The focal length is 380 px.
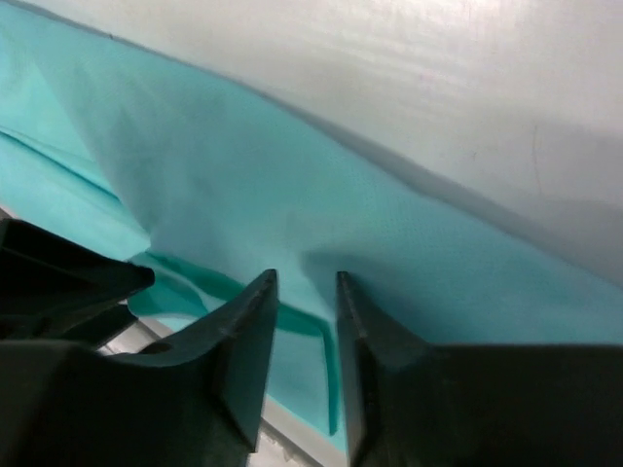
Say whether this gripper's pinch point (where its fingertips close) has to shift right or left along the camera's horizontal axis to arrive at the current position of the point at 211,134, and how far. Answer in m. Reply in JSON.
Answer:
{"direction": "left", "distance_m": 0.046}

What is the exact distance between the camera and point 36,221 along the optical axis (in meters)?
0.410

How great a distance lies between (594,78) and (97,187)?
1.026ft

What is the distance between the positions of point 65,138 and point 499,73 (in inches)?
11.68

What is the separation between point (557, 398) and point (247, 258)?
176 millimetres

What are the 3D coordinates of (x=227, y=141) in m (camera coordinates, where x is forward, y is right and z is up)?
(0.179, -0.044, 0.042)

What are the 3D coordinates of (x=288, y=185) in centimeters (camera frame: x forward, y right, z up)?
(16.6, -1.4, 2.0)

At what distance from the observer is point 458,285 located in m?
0.138

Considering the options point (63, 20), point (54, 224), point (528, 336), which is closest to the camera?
point (528, 336)

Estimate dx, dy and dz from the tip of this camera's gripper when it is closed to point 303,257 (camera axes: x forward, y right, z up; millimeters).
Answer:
(25, -2, 7)

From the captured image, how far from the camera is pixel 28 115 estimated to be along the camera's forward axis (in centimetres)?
29.8

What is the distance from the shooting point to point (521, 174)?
0.387 ft

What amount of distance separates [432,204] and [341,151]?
0.040 metres

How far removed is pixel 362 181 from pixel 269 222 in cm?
5.5

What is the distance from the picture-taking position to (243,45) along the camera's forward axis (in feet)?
0.506

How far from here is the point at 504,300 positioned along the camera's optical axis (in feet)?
0.429

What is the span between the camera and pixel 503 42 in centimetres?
10.5

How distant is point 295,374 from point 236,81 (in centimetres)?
16.6

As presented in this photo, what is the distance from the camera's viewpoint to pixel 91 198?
0.994ft

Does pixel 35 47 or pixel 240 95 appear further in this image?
pixel 35 47

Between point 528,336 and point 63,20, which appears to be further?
point 63,20

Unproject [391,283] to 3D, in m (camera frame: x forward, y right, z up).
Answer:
(0.153, 0.029, -0.021)

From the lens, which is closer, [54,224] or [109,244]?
[109,244]

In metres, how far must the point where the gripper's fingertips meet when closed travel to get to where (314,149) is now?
0.052

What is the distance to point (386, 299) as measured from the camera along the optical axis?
0.157m

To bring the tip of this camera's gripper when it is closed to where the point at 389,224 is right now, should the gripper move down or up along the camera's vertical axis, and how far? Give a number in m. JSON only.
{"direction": "up", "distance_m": 0.021}

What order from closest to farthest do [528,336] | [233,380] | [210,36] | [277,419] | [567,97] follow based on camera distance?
[233,380] → [567,97] → [528,336] → [210,36] → [277,419]
